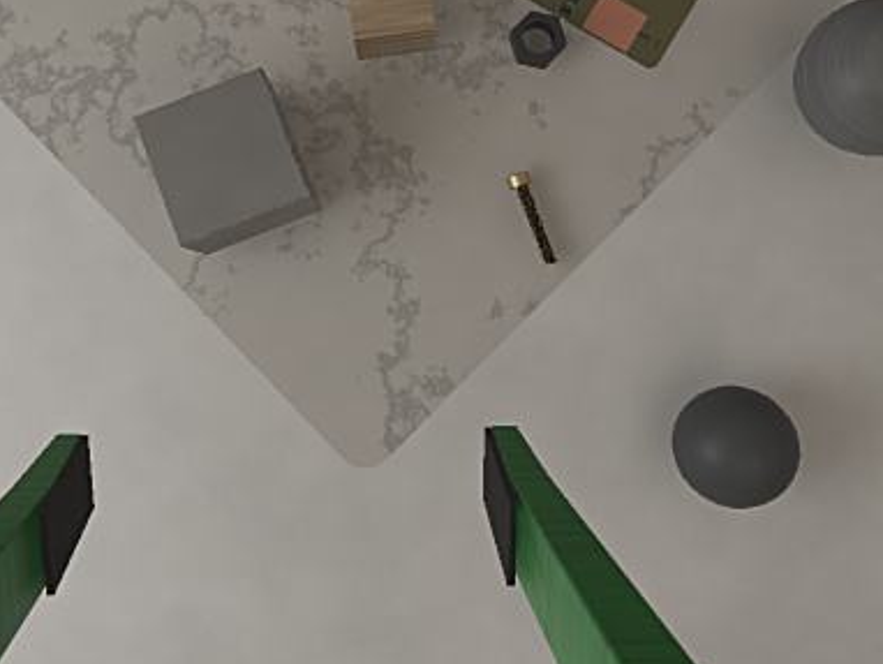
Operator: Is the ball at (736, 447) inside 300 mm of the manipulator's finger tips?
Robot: Yes
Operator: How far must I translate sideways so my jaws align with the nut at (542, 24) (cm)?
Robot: Right by 9.0 cm
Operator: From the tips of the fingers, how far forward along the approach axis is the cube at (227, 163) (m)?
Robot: 0.185 m
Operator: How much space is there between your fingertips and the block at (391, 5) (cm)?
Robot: 23.3 cm
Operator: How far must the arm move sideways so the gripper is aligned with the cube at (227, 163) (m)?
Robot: Left by 0.030 m
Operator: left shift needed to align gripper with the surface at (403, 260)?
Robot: No
